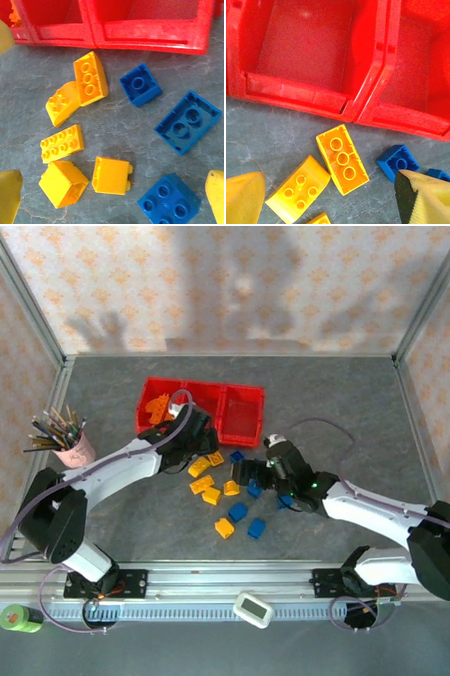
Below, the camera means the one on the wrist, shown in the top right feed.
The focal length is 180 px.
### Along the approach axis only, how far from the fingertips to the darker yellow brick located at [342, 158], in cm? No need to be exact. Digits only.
8

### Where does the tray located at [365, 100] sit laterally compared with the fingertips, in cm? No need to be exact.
right 3

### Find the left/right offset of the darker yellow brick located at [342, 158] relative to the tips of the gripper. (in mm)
right 14

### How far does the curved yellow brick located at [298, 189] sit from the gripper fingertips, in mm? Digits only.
92

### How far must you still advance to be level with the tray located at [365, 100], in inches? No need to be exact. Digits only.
3

